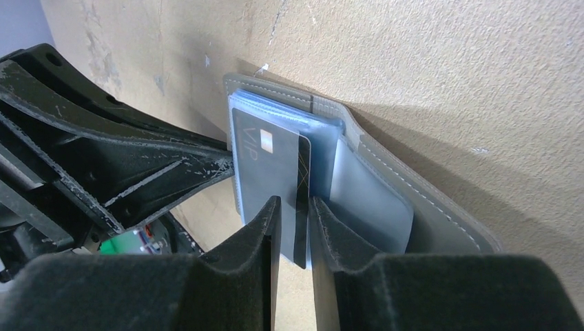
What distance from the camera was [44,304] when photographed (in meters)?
0.031

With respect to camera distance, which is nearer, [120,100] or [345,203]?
[345,203]

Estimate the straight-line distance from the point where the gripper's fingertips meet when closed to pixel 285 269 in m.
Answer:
0.096

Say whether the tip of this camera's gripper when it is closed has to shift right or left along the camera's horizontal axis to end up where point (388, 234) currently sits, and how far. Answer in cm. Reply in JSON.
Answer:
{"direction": "right", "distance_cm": 3.9}

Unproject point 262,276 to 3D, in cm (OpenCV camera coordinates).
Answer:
(-0.9, 2.8, 8.0)

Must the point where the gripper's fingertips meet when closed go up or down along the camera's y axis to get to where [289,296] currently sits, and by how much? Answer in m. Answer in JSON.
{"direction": "down", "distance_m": 0.085}

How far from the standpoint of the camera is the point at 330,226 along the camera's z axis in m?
0.101

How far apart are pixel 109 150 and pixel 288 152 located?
0.321 ft

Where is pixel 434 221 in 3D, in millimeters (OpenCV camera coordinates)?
(52, 19, 113)

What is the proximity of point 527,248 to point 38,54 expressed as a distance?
230mm

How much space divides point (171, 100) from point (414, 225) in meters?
0.215

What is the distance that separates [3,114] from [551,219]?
0.212 m

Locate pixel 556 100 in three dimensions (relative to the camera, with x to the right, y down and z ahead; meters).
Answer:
(0.071, -0.019, 0.081)

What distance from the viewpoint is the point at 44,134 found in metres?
0.140

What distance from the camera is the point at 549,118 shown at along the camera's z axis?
8.4cm

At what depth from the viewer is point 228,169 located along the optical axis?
0.185 meters

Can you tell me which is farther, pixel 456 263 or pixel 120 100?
pixel 120 100

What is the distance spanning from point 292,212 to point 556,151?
0.353ft

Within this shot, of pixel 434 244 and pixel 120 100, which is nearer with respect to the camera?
pixel 434 244

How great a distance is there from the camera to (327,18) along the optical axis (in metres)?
0.120

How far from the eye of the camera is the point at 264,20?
5.65 inches

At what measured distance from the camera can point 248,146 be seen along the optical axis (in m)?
0.161

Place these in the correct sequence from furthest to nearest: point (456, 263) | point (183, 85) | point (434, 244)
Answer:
point (183, 85) → point (434, 244) → point (456, 263)

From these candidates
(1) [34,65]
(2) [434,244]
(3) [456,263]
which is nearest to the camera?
(3) [456,263]

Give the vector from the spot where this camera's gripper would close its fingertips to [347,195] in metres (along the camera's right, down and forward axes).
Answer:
(0.024, -0.004, -0.016)

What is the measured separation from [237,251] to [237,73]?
0.123m

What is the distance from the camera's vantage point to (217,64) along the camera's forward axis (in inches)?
7.20
